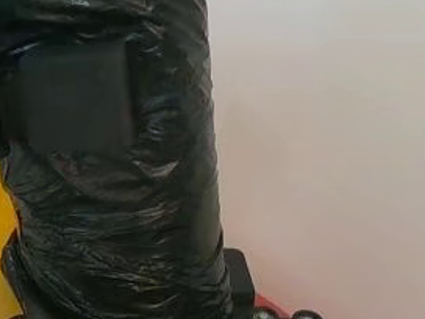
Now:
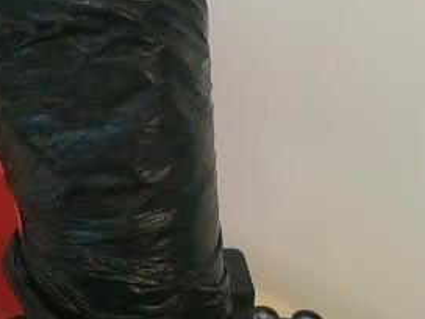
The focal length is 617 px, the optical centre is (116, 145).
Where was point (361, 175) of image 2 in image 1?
out of view
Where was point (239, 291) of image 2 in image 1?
on the gripper
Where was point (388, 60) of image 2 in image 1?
out of view
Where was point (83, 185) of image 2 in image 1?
moved
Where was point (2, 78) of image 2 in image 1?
on the gripper
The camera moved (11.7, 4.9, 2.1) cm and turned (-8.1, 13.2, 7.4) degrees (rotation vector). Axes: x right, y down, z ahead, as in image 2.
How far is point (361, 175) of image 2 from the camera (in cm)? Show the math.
Match in image 1: out of view, so can't triangulate
Depth ≈ 35.0 cm
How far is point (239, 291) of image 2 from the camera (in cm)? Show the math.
Match in image 1: it moves with the camera, so can't triangulate
Depth ≈ 15.0 cm
